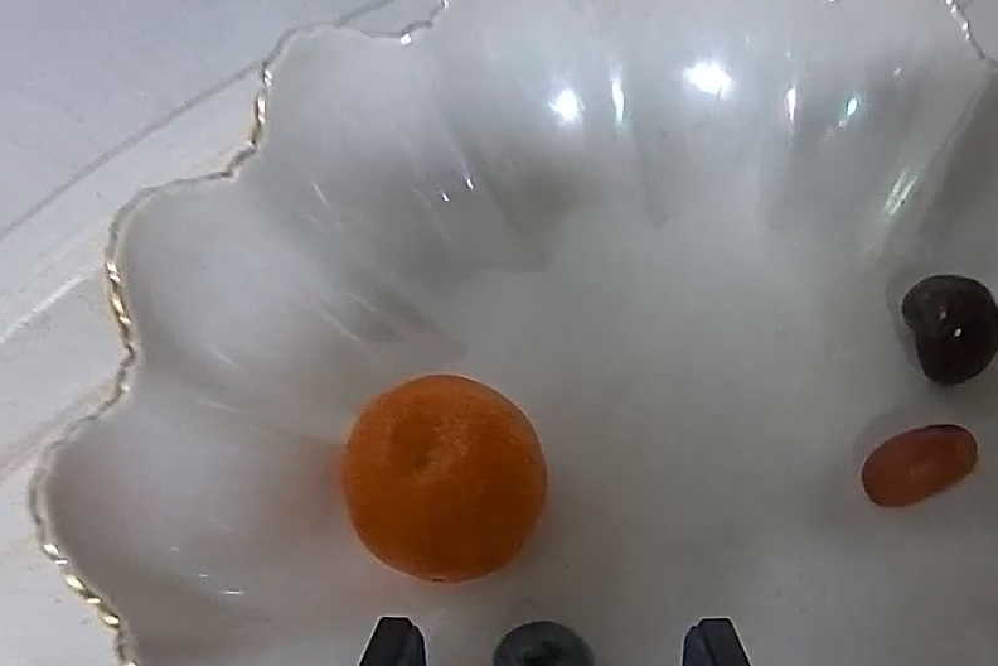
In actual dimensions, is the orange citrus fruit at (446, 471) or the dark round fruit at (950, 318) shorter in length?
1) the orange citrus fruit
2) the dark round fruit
2

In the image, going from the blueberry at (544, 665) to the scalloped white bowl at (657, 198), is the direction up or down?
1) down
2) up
2

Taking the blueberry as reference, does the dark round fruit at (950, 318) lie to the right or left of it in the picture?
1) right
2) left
1

